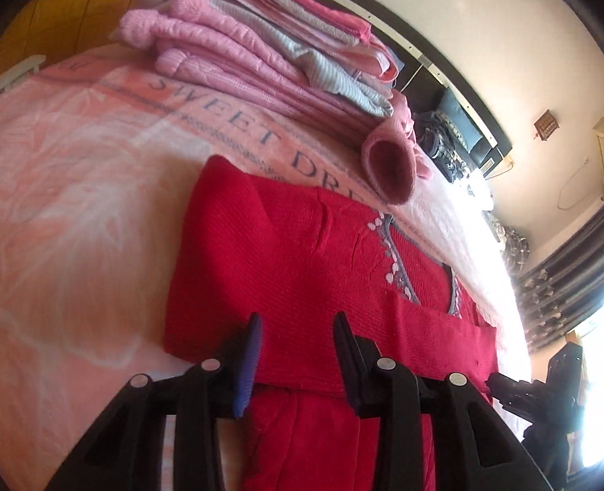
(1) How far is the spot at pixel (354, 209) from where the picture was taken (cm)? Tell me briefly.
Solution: Depth: 27.9 cm.
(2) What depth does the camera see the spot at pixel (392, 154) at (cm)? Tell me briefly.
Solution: About 31.9 cm.
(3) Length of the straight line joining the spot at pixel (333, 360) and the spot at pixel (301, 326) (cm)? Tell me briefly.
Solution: It comes to 3.2 cm.
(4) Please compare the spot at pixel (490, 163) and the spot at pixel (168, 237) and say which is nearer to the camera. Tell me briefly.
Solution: That would be the spot at pixel (168, 237).
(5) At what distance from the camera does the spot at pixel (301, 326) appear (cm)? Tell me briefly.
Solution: I'd say 14.7 cm.
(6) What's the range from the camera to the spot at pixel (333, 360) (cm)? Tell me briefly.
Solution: Roughly 14.5 cm.
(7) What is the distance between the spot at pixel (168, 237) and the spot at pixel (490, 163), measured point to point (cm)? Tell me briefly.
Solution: Just about 212.0 cm.
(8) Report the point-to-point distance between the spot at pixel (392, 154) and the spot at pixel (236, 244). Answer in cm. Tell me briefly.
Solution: I get 27.6 cm.
